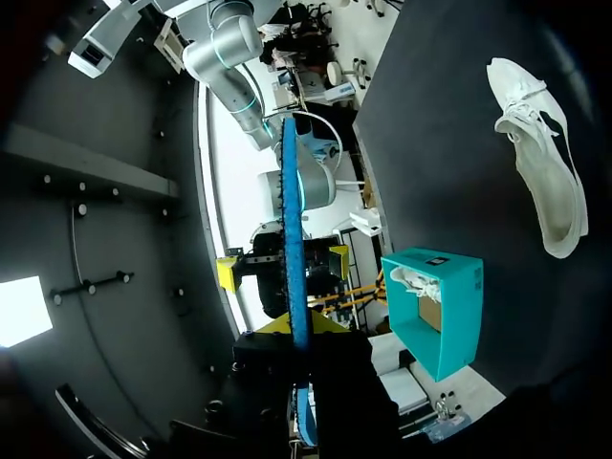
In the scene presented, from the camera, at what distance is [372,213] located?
2759 millimetres

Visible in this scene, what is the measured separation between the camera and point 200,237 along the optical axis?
2904mm

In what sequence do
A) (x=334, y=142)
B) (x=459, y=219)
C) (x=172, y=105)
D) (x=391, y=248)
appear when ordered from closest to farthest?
(x=459, y=219)
(x=391, y=248)
(x=334, y=142)
(x=172, y=105)

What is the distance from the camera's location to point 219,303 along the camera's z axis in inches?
115.57

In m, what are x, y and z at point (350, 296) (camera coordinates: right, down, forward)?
(0.660, 0.890, 2.733)

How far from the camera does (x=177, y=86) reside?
2.712 metres

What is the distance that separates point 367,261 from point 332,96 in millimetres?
2679

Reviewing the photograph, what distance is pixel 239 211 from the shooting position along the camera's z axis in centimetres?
328.8

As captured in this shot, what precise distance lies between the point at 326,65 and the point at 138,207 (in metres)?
3.700

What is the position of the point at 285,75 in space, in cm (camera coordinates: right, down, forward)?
(-34.8, -297.3, 289.5)

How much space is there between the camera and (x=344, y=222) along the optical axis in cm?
318.4

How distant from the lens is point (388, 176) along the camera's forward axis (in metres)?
0.743

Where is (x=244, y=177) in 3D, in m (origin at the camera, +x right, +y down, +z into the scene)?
(-1.025, -0.979, 3.268)

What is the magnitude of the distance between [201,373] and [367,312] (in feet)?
9.940

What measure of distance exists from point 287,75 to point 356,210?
9.261ft

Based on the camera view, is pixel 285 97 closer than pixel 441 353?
No

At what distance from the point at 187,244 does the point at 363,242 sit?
113.56 inches

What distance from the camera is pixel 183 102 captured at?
2.767 meters

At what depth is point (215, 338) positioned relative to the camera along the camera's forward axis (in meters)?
3.022

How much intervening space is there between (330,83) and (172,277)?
4.063 m

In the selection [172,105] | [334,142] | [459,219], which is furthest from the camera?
[172,105]

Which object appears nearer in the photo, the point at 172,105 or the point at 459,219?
the point at 459,219

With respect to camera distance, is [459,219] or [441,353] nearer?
[441,353]
